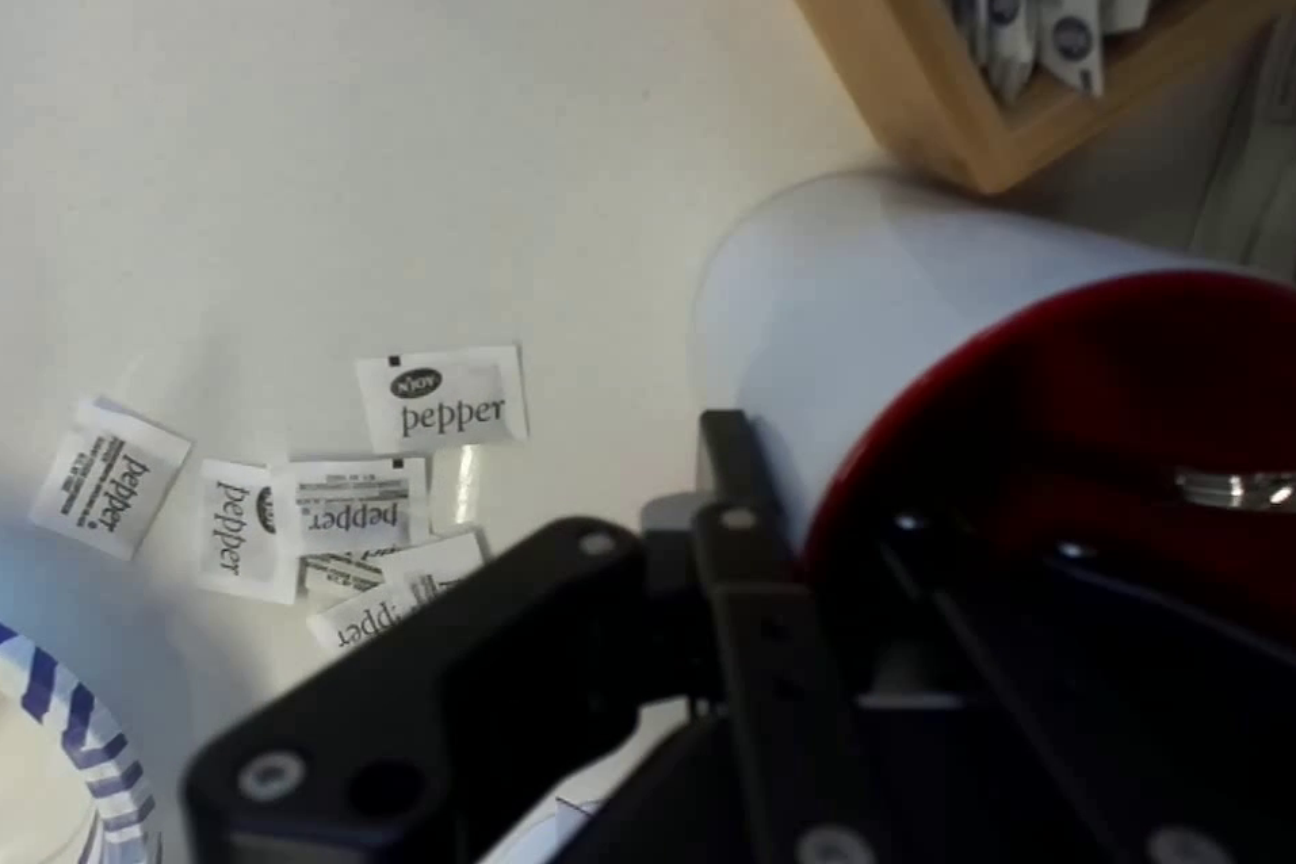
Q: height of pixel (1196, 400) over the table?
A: 8.4cm
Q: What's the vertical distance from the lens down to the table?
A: 22.3cm
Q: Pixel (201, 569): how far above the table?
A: 0.0cm
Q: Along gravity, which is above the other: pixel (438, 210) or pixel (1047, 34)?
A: pixel (1047, 34)
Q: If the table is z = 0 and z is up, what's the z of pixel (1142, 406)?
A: 7.4cm
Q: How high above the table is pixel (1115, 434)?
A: 7.1cm
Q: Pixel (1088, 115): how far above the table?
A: 6.1cm
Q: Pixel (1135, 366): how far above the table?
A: 7.2cm
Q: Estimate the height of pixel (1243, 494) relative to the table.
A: 9.7cm
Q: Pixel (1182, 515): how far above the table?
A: 8.8cm
